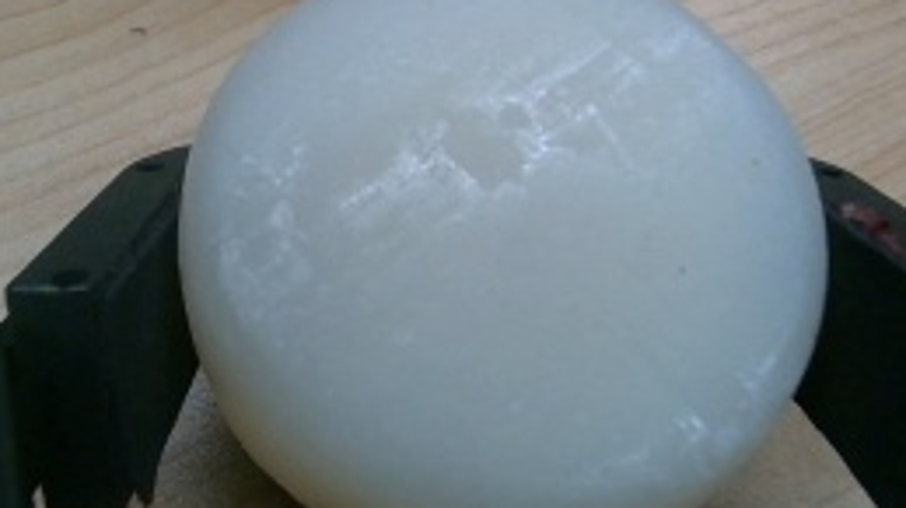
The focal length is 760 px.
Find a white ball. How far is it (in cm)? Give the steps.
Position in the image: (501, 229)
Opposite edges: (183, 255), (823, 255)
Apparent span = 823 - 183 = 640 px
Real span ≈ 6.1 cm
Depth = focal length · real span / apparent span = 760 · 6.1 / 640 = 7.2 cm
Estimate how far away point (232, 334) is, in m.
0.068
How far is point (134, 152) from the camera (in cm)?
12.8
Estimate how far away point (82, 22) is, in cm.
14.1
